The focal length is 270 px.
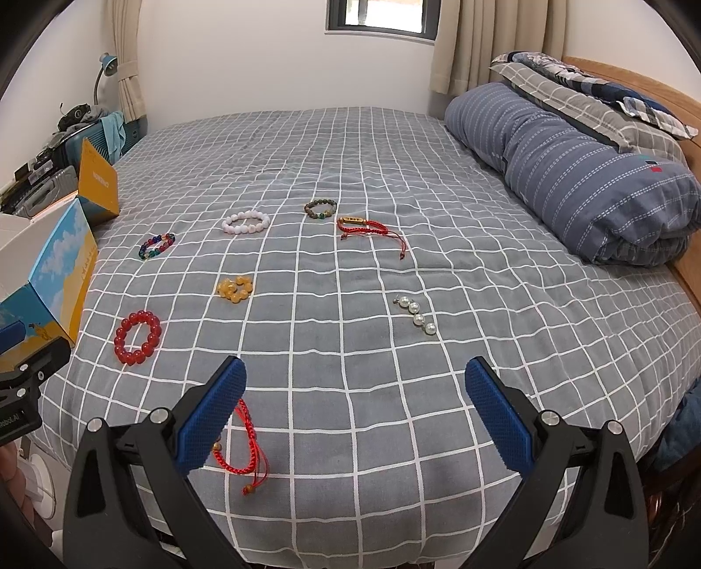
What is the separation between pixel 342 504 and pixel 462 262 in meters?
0.313

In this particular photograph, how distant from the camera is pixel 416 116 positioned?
1.000m

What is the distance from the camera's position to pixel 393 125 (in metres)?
0.905

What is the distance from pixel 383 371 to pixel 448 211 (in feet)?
1.132

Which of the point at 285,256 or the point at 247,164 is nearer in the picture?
the point at 285,256

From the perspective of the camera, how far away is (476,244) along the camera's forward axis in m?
0.376

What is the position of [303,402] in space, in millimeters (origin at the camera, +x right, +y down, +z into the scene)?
(-44, 96, 203)

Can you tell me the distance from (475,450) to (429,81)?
132.2 cm

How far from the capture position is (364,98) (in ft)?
3.278

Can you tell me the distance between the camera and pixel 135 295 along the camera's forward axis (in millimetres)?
267

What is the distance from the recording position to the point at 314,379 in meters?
0.220

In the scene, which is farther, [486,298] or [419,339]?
[486,298]

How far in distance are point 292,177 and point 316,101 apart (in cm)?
73.2

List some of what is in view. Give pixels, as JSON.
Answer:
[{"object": "rolled striped duvet", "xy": [583, 175]}, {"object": "pearl string", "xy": [417, 314]}, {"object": "red cord bracelet", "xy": [248, 447]}]

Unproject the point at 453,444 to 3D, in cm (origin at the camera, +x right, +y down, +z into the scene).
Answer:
(7.6, 12.6, 17.8)

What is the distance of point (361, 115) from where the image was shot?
3.095 ft

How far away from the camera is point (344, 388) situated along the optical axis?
219mm

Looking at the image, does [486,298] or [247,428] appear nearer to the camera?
[247,428]
